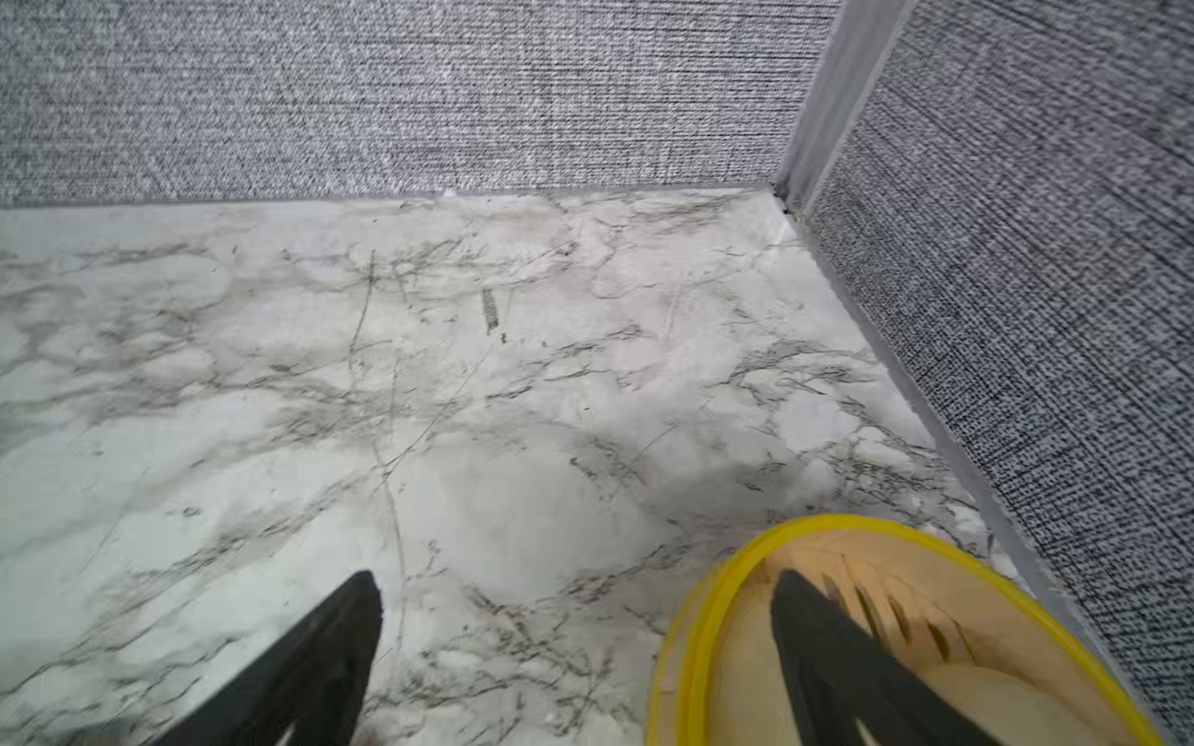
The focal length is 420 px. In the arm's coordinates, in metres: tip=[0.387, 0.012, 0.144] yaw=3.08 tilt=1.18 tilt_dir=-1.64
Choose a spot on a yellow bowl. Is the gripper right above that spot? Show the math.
Yellow bowl: at (834, 523)
Where the gripper would land: (566, 673)
Gap right in the picture ≈ 0.110 m
Gap up in the picture ≈ 0.041 m
Picture right, in the arm's axes = (cos(yaw), sin(yaw)) = (cos(3.08), sin(3.08)) = (-0.998, 0.062)
Picture up, in the arm's axes = (-sin(yaw), cos(yaw)) = (-0.062, -0.998)
Move = gap right × picture right + gap up × picture up = 0.110 × (-0.998, 0.062) + 0.041 × (-0.062, -0.998) = (-0.112, -0.034) m
New position = tip + move = (0.387, 0.012) + (-0.112, -0.034) = (0.275, -0.022) m
Distance to move = √((-0.112)² + (-0.034)²) = 0.117 m
Lined up (within 0.02 m)? 0.117 ≥ 0.02, so no
